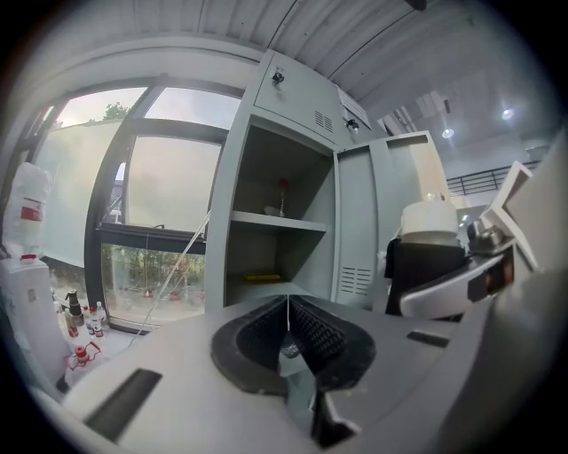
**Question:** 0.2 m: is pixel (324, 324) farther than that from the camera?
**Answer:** no

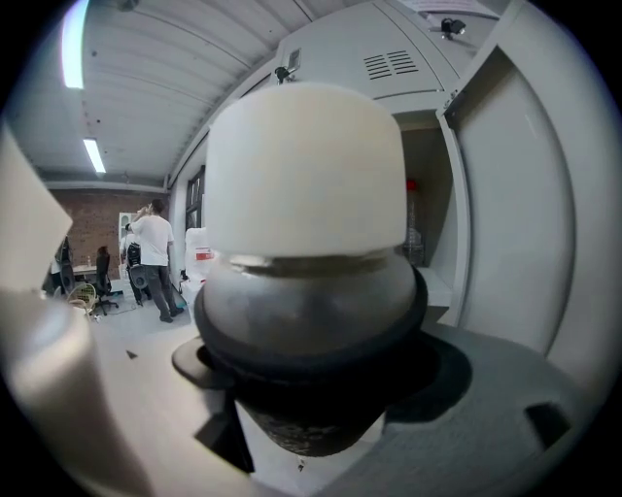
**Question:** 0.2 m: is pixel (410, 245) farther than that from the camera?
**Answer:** yes

